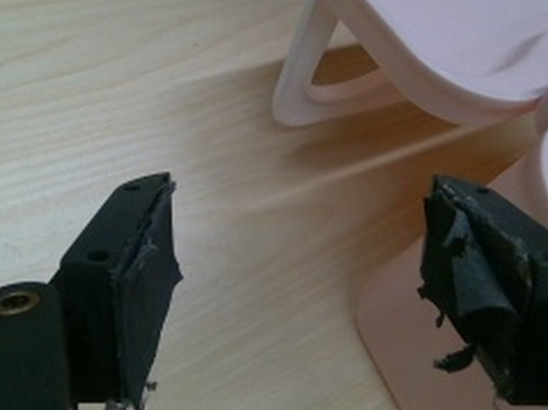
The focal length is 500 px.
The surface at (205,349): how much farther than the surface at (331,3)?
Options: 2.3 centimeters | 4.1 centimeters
4.1 centimeters
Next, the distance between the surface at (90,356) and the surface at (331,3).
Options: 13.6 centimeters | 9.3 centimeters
13.6 centimeters
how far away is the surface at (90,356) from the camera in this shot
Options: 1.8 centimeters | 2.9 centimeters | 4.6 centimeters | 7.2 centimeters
7.2 centimeters
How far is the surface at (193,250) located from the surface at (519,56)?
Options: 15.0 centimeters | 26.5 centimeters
15.0 centimeters
